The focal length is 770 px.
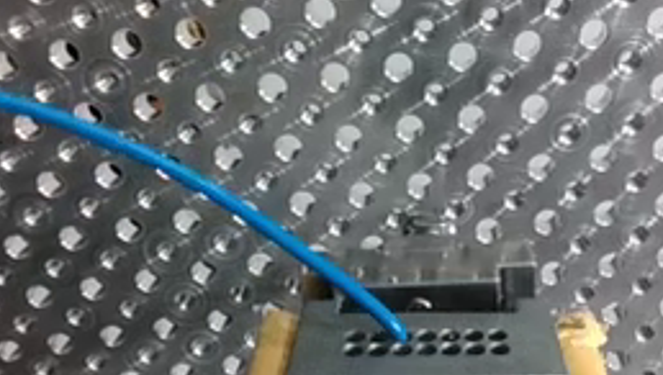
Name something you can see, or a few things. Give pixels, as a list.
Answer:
- blue cable [116, 150]
- dark grey connector [417, 360]

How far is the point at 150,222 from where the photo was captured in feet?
0.880

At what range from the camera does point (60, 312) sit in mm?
287

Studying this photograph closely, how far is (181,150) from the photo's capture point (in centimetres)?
25.6

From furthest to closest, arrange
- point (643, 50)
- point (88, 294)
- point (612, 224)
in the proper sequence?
1. point (88, 294)
2. point (612, 224)
3. point (643, 50)

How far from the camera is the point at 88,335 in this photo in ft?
0.949

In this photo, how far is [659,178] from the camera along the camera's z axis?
0.798ft

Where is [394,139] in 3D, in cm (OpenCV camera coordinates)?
(2.0, -1.5, 24.7)

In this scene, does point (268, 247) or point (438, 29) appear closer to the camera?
point (438, 29)

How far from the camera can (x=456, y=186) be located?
25.1 cm

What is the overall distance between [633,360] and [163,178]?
0.177m

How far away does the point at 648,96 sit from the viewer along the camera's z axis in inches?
9.18

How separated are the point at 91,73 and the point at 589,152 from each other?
0.157 m

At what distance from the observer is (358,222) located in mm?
259

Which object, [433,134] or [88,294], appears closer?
[433,134]

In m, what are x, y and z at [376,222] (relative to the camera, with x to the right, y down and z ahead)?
(0.015, 0.012, 0.259)

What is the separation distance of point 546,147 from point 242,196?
10.0cm

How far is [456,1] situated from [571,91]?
4.5cm
